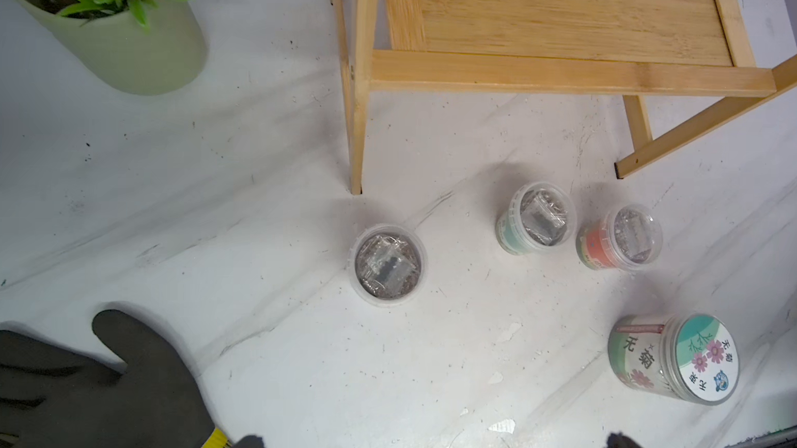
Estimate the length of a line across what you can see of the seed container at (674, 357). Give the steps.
Actual size ≈ 7.8 cm
Edges: (665, 396), (682, 316)
Size in the image = √((682 − 665)² + (396 − 316)²) = 82 px
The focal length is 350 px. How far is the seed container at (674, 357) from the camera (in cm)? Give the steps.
Depth = focal length × actual size ÷ size in the image = 350 × 7.8 ÷ 82 = 33.3 cm
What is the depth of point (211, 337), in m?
0.31
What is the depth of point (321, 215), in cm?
35.5
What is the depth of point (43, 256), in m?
0.29
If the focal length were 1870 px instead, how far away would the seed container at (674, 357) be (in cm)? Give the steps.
Depth = focal length × actual size ÷ size in the image = 1870 × 7.8 ÷ 82 = 177.9 cm
